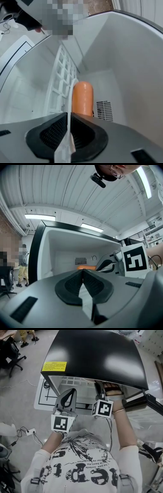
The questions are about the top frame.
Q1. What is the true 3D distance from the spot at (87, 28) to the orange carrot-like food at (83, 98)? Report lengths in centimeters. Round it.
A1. 17 centimeters

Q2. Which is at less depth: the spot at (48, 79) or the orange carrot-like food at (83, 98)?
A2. The orange carrot-like food at (83, 98)

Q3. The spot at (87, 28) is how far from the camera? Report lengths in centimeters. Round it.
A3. 14 centimeters

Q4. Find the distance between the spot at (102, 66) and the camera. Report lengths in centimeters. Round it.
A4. 25 centimeters

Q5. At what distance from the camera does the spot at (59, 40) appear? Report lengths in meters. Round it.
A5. 0.16 meters

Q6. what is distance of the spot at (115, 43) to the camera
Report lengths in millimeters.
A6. 154 millimeters

